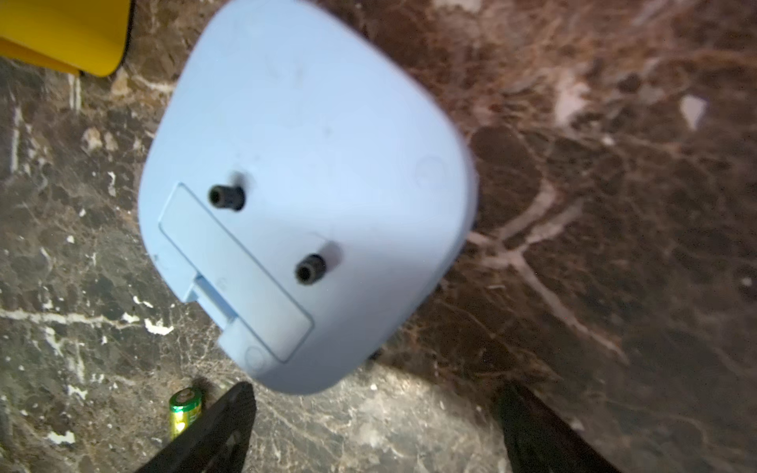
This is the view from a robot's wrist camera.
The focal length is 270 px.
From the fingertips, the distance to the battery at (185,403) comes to 4 inches.
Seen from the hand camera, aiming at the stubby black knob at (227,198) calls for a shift up.
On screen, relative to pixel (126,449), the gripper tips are higher.
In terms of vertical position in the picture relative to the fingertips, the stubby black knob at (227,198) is further up.
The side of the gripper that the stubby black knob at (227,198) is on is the left.
